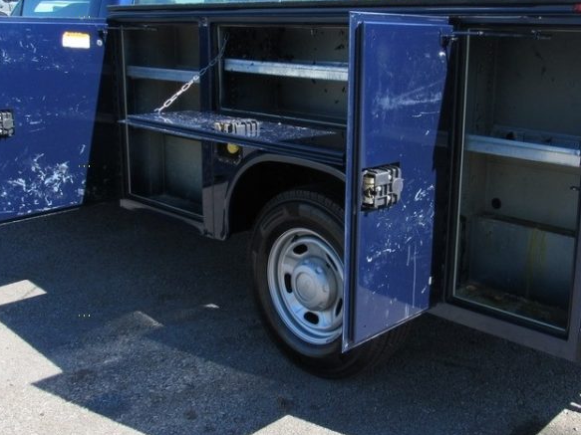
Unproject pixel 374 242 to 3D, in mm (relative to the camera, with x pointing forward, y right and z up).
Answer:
(2565, 304, -90)

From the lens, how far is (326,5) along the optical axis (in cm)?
309

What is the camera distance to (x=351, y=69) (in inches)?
93.7

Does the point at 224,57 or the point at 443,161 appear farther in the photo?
the point at 224,57

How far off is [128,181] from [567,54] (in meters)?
2.91

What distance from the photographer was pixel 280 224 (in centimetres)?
338

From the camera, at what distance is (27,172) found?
4276mm

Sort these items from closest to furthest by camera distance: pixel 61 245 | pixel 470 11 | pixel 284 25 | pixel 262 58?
pixel 470 11 → pixel 284 25 → pixel 262 58 → pixel 61 245

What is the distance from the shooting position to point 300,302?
11.5 feet

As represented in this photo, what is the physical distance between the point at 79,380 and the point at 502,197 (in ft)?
7.00

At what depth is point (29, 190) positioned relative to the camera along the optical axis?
14.1ft

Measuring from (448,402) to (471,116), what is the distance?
1.32 meters

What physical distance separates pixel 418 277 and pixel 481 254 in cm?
42

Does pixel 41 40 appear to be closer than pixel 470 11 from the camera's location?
No

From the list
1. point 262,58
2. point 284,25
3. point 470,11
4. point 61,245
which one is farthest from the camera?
point 61,245

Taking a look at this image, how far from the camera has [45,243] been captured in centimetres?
557

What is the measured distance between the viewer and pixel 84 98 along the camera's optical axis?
14.6 ft

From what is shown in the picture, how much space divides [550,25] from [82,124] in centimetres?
301

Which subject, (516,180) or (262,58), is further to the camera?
(262,58)

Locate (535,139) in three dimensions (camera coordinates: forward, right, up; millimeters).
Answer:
(2922, 1037, 328)

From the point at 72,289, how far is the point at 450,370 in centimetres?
244

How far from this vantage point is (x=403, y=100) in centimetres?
254

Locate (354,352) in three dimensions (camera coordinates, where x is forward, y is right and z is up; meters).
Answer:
(3.22, 0.29, -0.61)
